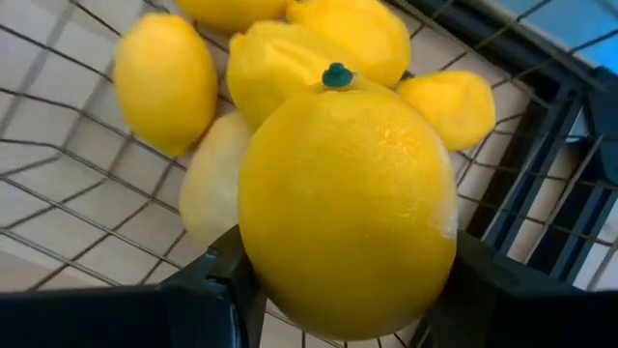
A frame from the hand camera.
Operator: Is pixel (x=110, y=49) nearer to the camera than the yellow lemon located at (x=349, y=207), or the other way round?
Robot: the yellow lemon located at (x=349, y=207)
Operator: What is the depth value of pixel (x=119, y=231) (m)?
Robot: 0.193 m
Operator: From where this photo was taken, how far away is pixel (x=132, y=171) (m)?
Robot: 0.190 m
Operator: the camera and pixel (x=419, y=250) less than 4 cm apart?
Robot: no
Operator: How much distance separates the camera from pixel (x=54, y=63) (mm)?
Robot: 182 mm
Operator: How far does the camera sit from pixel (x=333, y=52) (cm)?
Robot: 13.0 cm
